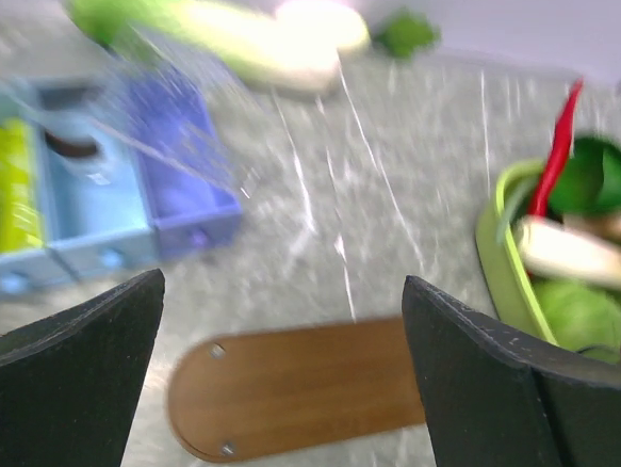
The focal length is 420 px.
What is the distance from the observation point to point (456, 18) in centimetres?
60.5

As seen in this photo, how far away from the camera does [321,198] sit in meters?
0.478

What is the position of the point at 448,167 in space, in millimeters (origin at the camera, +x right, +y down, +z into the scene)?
(181, -86, 550)

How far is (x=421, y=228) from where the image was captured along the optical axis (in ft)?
1.635

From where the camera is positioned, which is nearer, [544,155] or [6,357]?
[6,357]

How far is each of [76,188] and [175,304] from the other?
0.153m

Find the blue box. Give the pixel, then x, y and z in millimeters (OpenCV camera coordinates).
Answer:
(98, 241), at (-168, 6, 325)

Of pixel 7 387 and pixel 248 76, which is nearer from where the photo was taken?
pixel 7 387

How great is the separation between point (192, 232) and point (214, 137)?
95mm

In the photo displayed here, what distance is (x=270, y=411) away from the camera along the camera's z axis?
13.72 inches

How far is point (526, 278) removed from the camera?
1.340 feet

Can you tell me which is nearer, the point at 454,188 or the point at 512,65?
the point at 454,188

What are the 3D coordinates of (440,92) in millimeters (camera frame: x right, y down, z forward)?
(188, -204, 606)

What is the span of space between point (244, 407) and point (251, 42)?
377 mm

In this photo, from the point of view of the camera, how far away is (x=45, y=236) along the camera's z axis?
1.023 ft

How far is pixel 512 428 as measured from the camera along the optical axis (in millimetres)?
73

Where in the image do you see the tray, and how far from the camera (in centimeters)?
(290, 396), 35.7 centimeters

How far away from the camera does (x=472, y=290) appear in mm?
482

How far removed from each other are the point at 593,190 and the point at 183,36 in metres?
0.473
